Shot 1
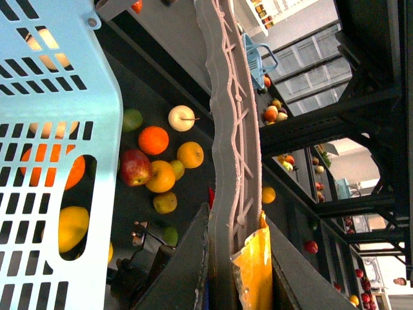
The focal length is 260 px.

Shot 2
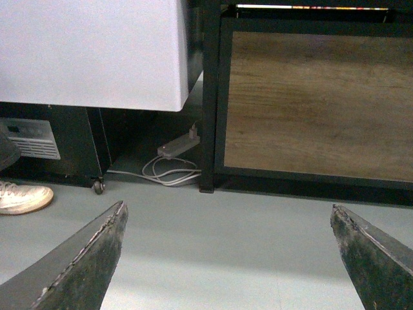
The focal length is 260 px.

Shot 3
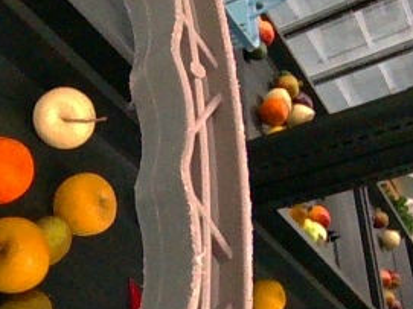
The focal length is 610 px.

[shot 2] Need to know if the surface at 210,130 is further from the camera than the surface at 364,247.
yep
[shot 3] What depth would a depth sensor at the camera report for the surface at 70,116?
about 794 mm
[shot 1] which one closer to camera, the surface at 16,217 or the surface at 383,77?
the surface at 16,217
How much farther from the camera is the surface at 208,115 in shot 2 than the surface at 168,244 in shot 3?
697 mm
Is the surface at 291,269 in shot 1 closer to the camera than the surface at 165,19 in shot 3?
yep
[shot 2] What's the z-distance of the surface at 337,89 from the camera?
about 691 mm
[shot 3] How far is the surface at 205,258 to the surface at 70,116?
about 736 mm
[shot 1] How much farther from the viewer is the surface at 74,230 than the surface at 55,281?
about 211 mm
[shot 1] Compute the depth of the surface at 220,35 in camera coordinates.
about 99 mm
